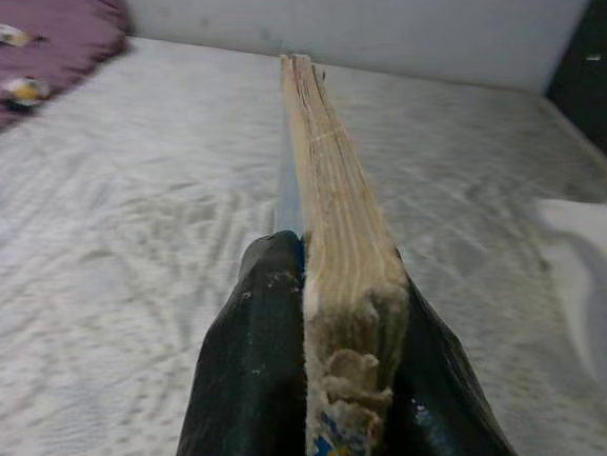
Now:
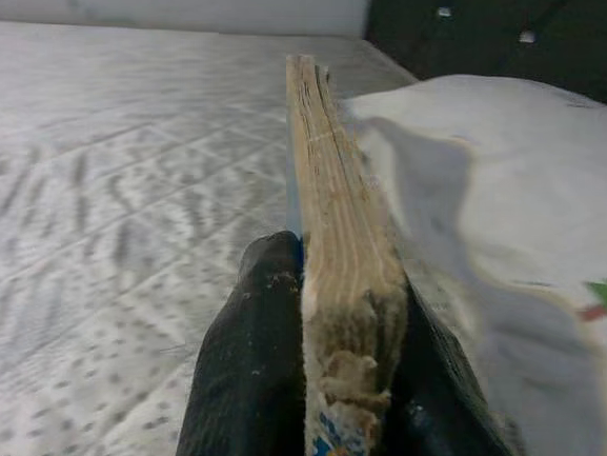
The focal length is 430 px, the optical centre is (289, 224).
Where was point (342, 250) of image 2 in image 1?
moved
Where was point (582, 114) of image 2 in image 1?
out of view
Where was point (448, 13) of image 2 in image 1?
out of view
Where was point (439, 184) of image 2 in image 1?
out of view
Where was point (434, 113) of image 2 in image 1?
out of view
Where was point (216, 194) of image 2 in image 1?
hidden
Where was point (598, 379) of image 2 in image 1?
out of view
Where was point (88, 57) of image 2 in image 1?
[275, 94]
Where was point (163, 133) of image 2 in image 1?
hidden
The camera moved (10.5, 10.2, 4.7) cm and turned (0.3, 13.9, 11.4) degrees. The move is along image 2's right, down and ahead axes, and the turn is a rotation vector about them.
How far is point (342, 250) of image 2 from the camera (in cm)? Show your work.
In image 1: it moved, so can't triangulate
Depth by eye ≈ 6.5 cm
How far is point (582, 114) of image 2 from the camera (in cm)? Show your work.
In image 1: out of view, so can't triangulate
Depth by eye ≈ 45.6 cm
